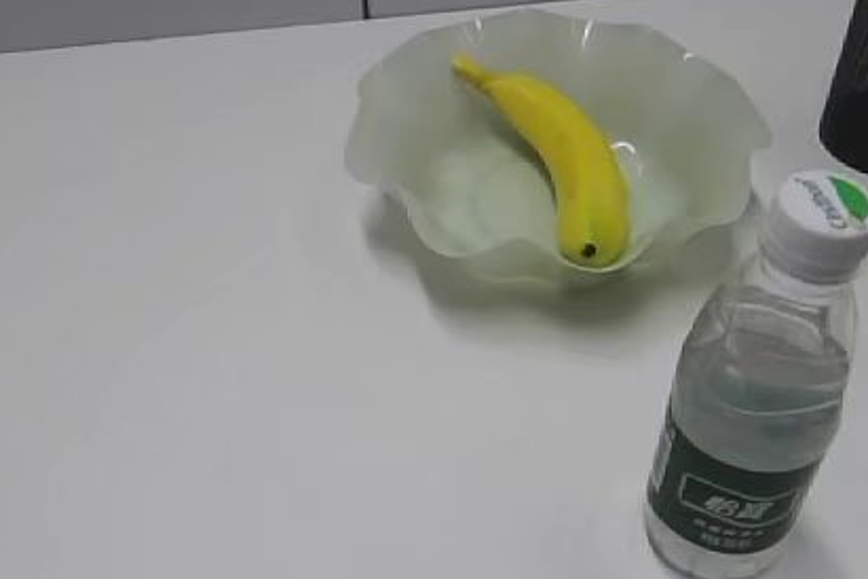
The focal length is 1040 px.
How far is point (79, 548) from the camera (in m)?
0.405
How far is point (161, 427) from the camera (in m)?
0.446
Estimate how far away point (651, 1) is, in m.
0.721
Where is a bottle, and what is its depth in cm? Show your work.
Position in the image: (752, 389)
Opposite edges: (680, 355), (844, 396)
Span in pixels = sqrt((844 - 680)**2 + (396 - 355)**2) = 169 px
Actual span ~ 5.5 cm
Depth = focal length * actual span / span in pixels = 1040 * 5.5 / 169 = 33.8 cm
